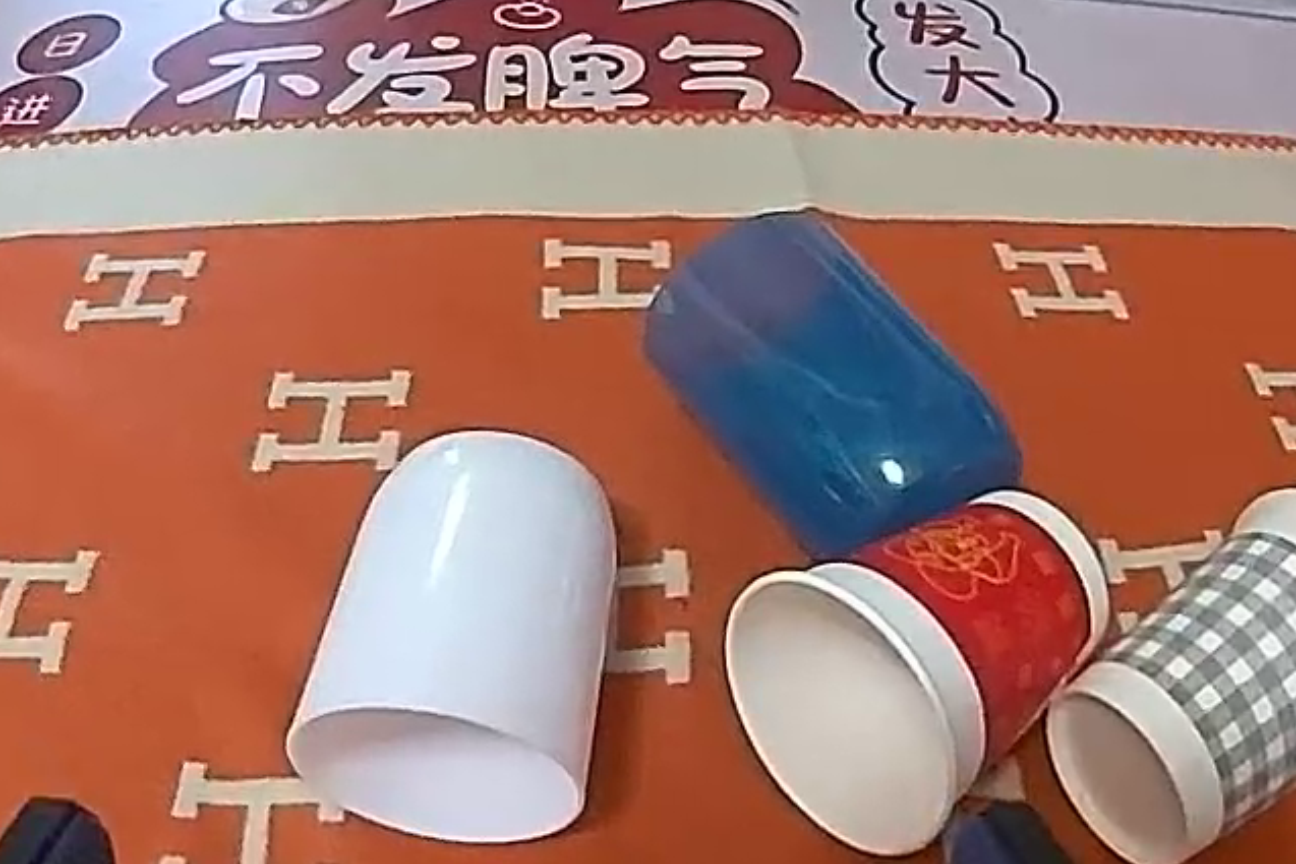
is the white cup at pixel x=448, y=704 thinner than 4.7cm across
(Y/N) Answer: N
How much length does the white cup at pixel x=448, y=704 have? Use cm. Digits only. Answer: 10.4
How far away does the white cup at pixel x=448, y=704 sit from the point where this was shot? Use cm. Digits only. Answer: 26.7
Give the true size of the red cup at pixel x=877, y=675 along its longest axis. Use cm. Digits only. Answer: 9.8
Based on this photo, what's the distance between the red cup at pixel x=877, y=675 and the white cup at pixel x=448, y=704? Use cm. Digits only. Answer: 9.9
